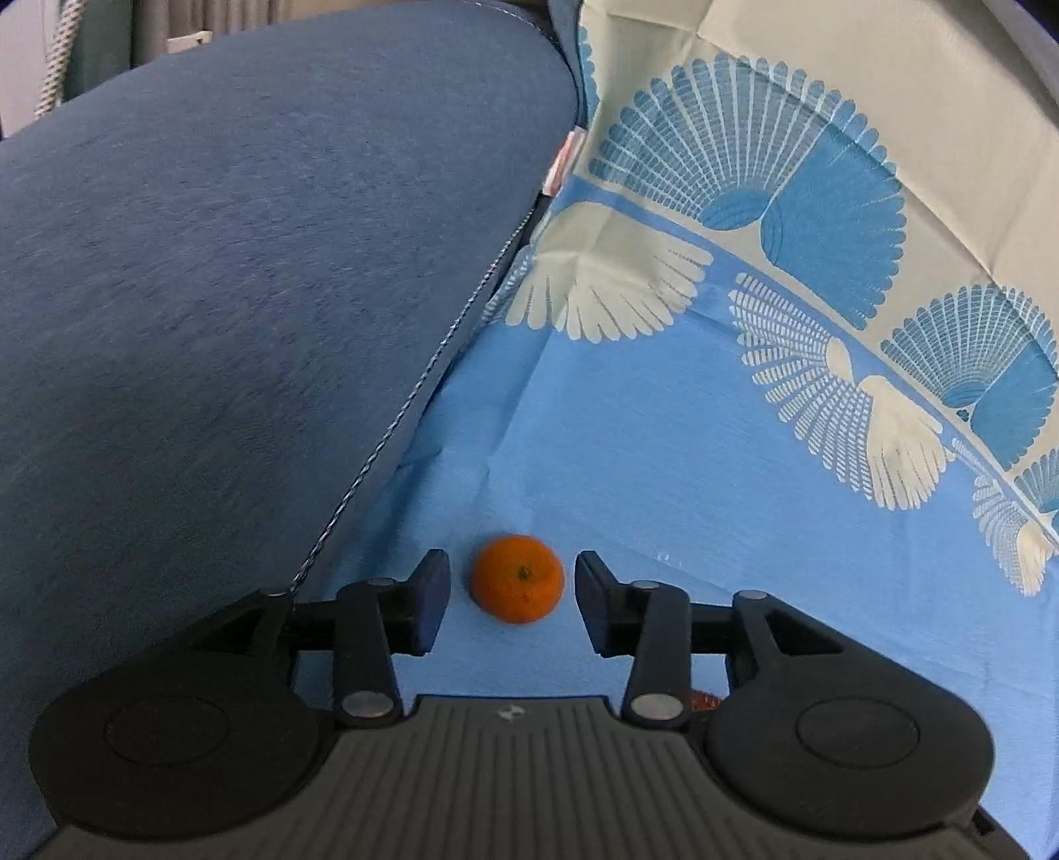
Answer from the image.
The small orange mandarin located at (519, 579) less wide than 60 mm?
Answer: yes
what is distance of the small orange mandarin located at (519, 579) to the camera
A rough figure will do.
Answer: 19 cm
